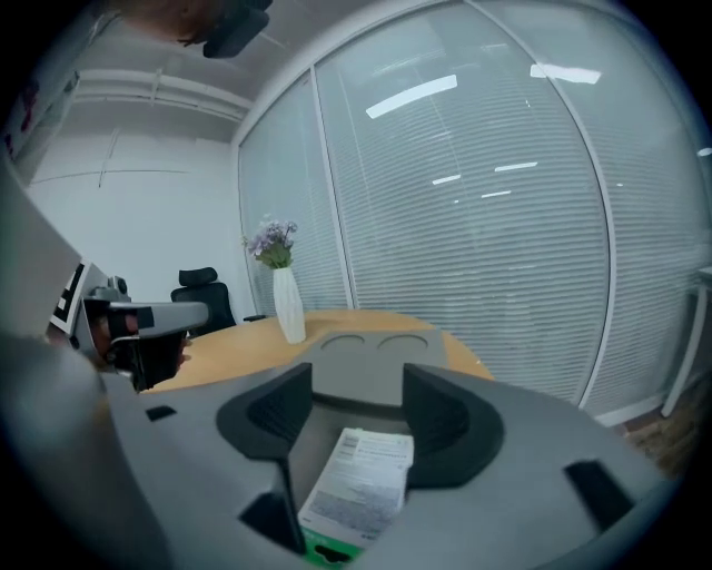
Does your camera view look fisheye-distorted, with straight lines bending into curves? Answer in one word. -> Yes
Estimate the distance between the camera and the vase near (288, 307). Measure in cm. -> 42.5 cm
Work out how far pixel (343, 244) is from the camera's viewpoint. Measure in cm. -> 77.9 cm
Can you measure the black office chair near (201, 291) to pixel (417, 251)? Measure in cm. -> 164.9 cm
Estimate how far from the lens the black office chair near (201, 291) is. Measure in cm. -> 114.1 cm
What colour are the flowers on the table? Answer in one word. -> Purple
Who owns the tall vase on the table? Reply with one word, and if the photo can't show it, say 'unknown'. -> Unknown
